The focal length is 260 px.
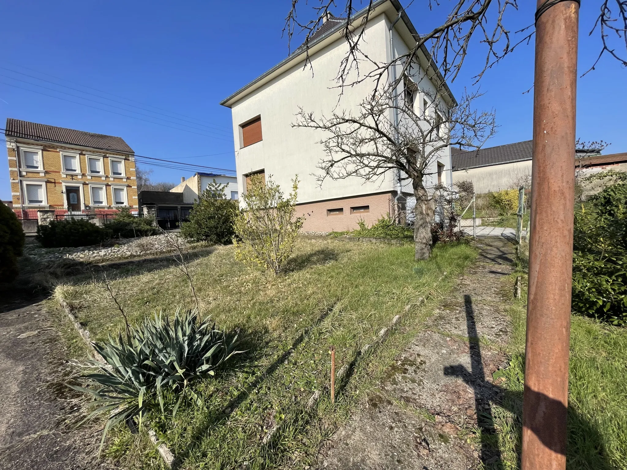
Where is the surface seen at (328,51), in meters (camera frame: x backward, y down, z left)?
(-11.61, -8.15, -0.67)

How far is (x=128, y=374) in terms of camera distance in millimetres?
2076

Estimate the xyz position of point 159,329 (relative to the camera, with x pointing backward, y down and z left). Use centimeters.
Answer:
(-245, 89, 144)

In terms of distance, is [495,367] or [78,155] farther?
[78,155]

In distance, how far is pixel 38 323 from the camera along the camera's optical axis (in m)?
4.17

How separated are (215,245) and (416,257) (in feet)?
29.7

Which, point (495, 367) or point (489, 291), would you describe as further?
point (489, 291)

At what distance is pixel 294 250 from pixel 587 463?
25.1 ft

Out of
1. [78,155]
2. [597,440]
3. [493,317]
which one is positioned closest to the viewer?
[597,440]

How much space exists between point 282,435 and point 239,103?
18113 millimetres

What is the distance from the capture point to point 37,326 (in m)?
4.09

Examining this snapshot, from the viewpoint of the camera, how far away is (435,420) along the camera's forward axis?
1943 millimetres

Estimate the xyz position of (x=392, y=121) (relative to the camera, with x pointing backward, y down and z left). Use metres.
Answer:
(-10.05, -4.38, -3.02)

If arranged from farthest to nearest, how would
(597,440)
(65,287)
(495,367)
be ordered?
(65,287), (495,367), (597,440)

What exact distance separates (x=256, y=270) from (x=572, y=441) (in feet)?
18.1

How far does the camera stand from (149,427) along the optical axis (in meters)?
1.91

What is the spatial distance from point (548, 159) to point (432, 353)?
241 centimetres

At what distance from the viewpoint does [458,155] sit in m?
31.0

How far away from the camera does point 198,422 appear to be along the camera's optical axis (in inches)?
75.1

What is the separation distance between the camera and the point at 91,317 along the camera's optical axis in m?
4.13

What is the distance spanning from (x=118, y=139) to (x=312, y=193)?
30.0 metres

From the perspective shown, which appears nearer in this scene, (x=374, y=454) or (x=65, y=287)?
(x=374, y=454)

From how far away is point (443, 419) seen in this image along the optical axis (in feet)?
6.39
